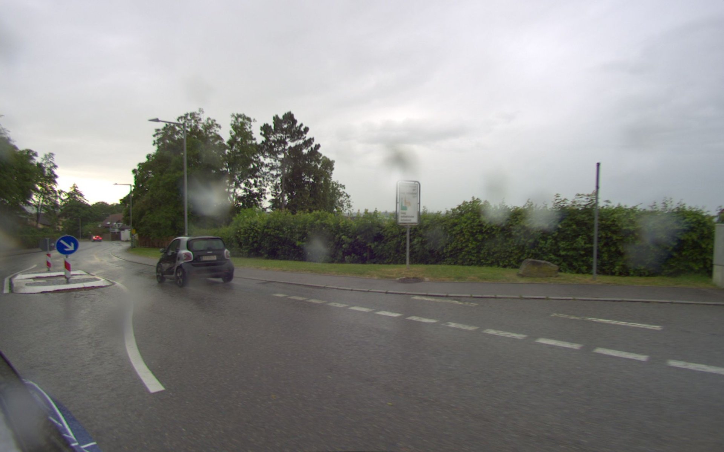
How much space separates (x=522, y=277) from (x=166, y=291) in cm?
987

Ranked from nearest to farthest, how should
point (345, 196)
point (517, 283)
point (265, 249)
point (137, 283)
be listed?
1. point (517, 283)
2. point (137, 283)
3. point (265, 249)
4. point (345, 196)

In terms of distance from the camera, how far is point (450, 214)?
1549 cm

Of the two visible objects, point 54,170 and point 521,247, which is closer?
point 521,247

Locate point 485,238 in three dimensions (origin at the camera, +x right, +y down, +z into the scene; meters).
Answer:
(4.75, 0.51, 13.86)

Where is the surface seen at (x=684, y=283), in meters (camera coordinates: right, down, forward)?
(8.10, 1.41, 9.29)

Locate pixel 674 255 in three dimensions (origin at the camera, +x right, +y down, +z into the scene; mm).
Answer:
(9228, 868, 10897)

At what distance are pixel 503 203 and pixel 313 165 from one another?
43.3 m

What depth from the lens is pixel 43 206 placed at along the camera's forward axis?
67930 millimetres

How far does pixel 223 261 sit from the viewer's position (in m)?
10.8

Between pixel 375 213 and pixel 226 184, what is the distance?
113 feet

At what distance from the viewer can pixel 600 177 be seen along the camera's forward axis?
9.23 metres

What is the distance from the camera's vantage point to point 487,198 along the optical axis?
13.8 metres

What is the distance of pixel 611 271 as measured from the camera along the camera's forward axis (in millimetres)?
11772

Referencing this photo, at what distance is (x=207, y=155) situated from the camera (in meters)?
43.0

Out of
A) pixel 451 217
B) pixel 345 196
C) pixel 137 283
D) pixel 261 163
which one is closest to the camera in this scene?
pixel 137 283

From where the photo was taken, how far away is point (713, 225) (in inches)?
407

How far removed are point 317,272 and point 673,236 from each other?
10.7 meters

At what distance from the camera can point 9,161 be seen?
5208 centimetres

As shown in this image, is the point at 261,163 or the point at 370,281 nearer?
the point at 370,281

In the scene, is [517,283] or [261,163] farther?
[261,163]

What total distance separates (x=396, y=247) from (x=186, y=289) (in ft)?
29.9

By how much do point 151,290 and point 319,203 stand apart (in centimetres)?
4495
